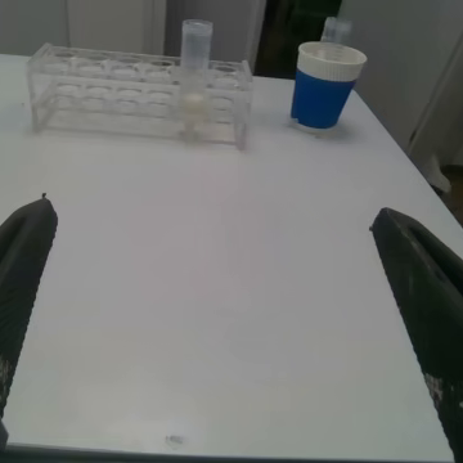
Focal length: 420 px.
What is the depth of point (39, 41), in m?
1.324
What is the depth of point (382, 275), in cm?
33.3
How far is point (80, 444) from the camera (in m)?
0.217
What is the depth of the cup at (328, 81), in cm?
47.7
